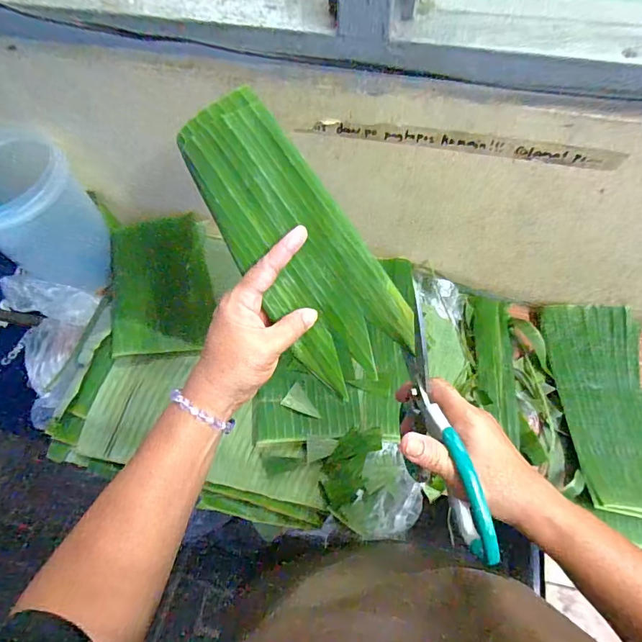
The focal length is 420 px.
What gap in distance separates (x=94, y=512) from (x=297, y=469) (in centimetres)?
24.3

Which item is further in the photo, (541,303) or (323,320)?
(541,303)

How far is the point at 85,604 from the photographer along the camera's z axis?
0.282 m

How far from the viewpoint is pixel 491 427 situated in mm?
326

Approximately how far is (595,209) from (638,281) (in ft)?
0.556

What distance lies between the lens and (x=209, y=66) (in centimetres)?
44.8

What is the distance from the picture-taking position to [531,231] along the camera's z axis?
0.535m

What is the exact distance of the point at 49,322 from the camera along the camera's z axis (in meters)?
0.645

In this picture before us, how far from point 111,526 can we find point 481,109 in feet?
1.579

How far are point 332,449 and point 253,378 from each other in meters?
0.217

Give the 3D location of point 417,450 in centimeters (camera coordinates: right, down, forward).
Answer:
(7.0, 9.4, 30.5)

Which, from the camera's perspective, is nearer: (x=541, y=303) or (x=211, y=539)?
(x=211, y=539)

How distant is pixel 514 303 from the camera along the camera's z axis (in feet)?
2.235

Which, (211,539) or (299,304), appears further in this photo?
(211,539)

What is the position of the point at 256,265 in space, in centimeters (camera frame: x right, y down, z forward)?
(-5.2, -4.4, 33.7)

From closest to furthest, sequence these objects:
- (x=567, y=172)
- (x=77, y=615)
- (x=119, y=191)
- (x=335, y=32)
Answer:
1. (x=77, y=615)
2. (x=335, y=32)
3. (x=567, y=172)
4. (x=119, y=191)

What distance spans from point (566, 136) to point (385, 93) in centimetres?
18.1

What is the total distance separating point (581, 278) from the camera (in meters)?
0.592

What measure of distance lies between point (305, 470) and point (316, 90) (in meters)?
0.425

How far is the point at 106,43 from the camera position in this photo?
46.7 cm

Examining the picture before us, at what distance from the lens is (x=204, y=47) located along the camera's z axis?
1.433ft

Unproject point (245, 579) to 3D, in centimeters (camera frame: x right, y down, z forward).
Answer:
(-8.3, 28.2, 45.8)

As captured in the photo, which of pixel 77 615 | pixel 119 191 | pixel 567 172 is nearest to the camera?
pixel 77 615
